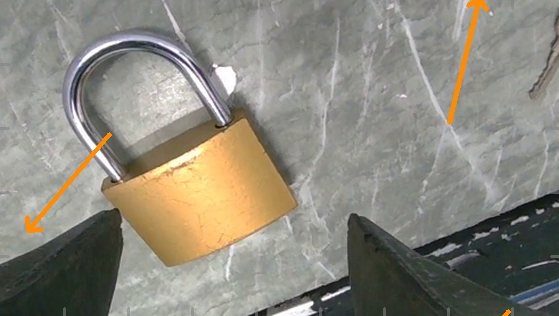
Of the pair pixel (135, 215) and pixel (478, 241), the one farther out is pixel (478, 241).
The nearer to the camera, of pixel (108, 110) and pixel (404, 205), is pixel (108, 110).
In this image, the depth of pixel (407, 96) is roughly 21.1 centimetres.
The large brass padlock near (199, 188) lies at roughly 19.7 centimetres from the camera.
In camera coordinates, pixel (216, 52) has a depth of 18.6 centimetres.
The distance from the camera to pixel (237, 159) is 19.5 centimetres.
